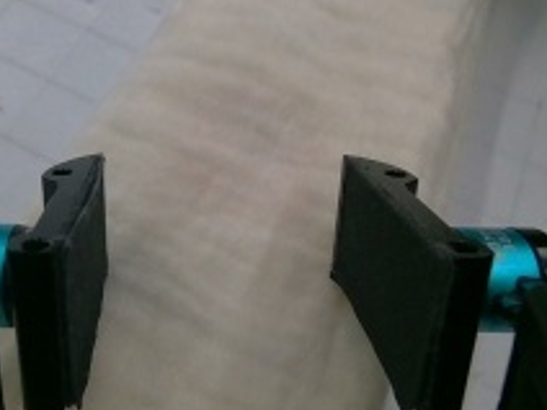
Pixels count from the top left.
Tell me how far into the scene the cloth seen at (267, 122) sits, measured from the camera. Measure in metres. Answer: Depth: 0.147 metres.
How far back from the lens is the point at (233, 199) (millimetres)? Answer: Somewhere near 136 millimetres.
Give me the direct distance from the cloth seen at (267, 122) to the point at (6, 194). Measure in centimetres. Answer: Estimated: 6.8 centimetres.
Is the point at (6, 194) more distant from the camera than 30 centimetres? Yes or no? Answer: No
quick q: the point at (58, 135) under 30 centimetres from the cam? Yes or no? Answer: Yes
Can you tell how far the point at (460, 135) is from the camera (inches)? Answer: Looks like 6.3 inches.
